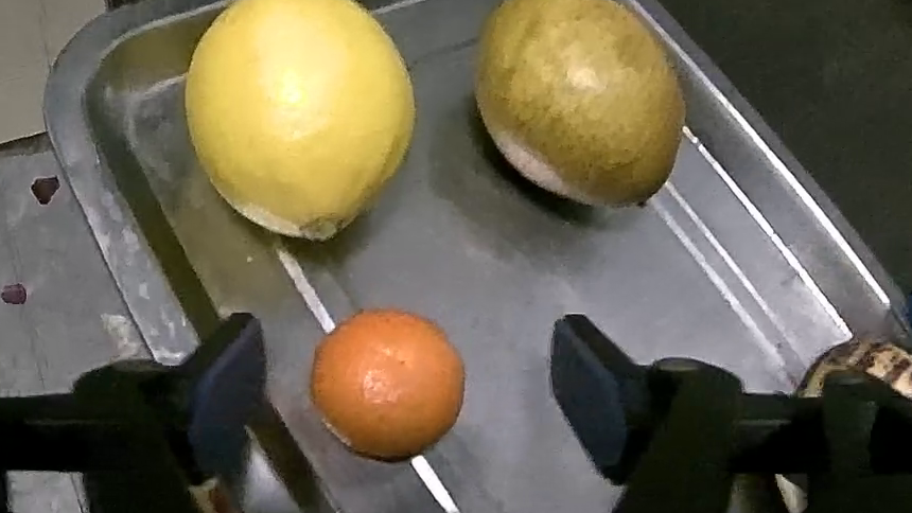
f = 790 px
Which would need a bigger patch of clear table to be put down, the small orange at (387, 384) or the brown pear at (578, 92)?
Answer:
the brown pear
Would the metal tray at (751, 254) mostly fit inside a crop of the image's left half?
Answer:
no
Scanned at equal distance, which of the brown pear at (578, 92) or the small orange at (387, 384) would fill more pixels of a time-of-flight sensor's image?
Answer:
the brown pear
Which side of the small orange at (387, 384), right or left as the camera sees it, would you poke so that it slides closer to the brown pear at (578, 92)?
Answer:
left
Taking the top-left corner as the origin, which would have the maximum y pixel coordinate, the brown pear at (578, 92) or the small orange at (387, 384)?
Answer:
the small orange
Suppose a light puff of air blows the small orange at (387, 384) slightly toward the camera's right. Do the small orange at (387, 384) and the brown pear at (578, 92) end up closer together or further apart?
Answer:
closer together
